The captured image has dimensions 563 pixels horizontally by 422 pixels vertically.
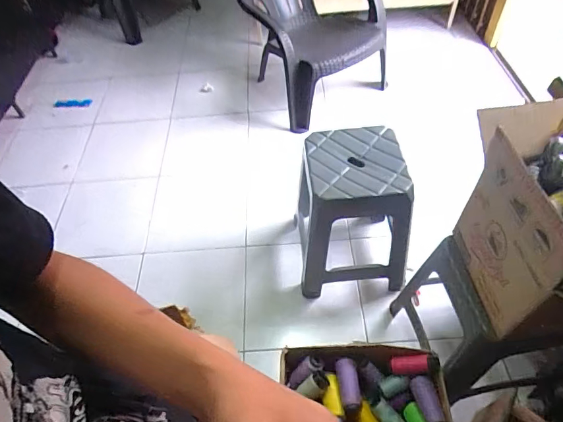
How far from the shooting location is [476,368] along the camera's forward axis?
0.927 metres

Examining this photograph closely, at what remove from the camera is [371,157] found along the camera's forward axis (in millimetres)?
1103

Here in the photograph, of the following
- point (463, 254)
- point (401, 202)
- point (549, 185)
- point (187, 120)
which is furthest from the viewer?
point (187, 120)

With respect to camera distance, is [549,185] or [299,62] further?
[299,62]

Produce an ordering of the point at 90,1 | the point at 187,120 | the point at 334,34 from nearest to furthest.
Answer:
the point at 334,34, the point at 187,120, the point at 90,1

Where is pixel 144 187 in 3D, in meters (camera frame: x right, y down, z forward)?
(-0.586, -0.100, 1.691)

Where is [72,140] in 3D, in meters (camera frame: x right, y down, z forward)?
(-1.029, -0.345, 1.940)

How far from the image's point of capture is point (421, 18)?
2000 millimetres

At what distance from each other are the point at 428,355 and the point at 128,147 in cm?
165.0

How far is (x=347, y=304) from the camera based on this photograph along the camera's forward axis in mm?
1350

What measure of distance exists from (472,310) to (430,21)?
5.873 ft

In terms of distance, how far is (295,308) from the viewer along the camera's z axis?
1.399 meters

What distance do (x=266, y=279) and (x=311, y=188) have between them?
0.511 m

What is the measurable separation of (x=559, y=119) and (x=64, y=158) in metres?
1.958

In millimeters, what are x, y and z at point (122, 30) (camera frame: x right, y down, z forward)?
(-918, -1048, 2285)

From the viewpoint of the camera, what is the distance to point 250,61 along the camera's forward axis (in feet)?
7.964

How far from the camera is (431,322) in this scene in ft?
4.278

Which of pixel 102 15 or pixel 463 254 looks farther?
pixel 102 15

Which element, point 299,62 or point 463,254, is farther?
point 299,62

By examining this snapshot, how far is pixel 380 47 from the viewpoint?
177.2cm

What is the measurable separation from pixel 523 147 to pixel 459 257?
0.279 metres

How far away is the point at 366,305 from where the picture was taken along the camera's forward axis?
133.1cm

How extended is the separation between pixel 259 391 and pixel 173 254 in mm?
1431
